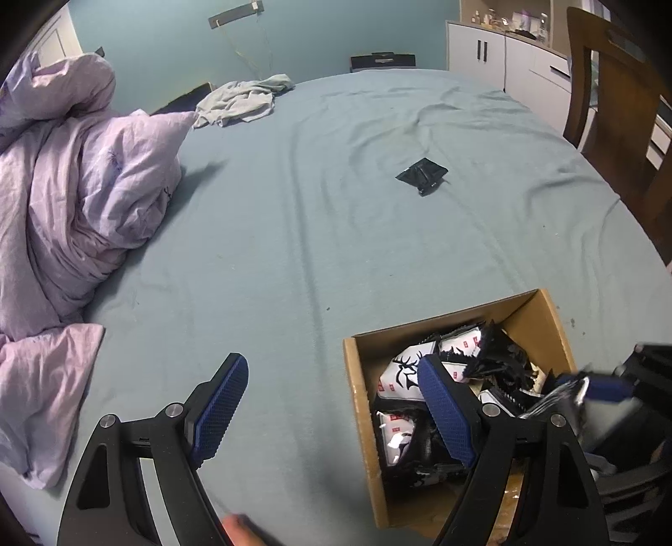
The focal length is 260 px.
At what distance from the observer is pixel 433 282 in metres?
0.263

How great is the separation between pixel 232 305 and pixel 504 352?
0.909 ft

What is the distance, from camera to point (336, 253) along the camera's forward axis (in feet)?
0.969

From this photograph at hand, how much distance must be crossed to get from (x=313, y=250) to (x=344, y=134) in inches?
11.30

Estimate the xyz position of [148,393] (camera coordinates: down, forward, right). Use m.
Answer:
(0.131, 0.236, -0.225)

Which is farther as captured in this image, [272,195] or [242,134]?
[242,134]

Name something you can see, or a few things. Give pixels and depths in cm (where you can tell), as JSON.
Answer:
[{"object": "lilac duvet", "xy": [75, 202]}, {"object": "wooden chair", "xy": [618, 109]}, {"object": "blue-green sheet", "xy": [336, 219], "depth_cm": 32.2}]

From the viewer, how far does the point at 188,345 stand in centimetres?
26.2

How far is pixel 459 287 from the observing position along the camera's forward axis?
0.256 metres

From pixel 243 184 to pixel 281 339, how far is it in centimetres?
28.6

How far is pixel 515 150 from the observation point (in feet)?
1.199

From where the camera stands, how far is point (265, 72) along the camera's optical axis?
1.201 meters

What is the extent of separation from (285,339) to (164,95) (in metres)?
1.936

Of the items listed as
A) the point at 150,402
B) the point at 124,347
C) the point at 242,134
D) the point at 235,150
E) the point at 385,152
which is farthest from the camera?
the point at 242,134

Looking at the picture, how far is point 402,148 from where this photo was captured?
38.9 cm

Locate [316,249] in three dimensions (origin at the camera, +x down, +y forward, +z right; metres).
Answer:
(-0.043, 0.302, -0.020)

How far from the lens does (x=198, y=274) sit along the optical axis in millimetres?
312

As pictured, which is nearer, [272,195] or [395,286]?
[395,286]
